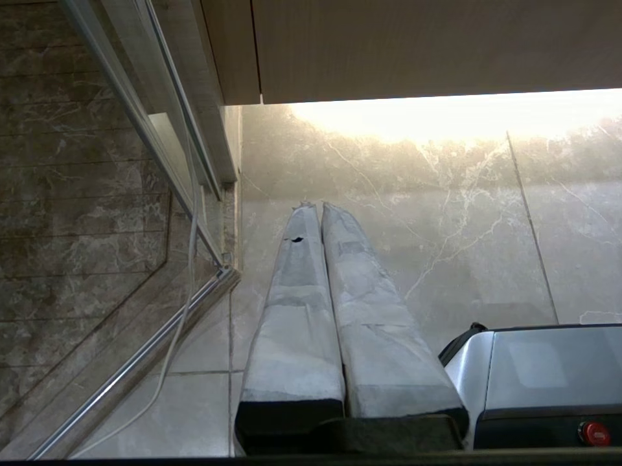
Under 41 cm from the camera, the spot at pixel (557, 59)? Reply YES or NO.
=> NO
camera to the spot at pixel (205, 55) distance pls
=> approx. 51.8 cm
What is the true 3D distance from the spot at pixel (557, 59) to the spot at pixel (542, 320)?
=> approx. 43.5 cm
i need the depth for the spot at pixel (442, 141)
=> approx. 91.5 cm
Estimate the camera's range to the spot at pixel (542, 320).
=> approx. 77.8 cm
